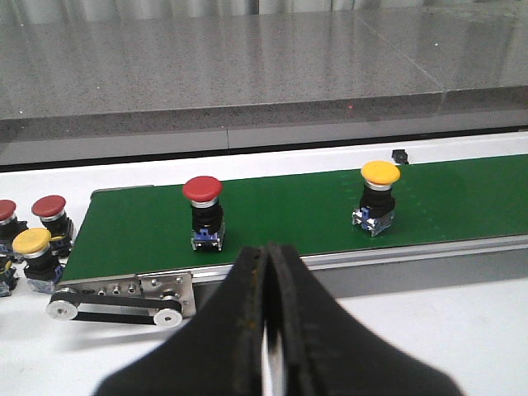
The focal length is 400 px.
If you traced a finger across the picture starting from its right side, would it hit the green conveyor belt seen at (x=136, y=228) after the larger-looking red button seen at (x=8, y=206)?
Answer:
No
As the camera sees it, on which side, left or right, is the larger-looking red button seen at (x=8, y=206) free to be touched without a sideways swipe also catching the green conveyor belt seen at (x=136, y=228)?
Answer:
Left
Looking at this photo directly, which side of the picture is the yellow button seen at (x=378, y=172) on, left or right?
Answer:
Right
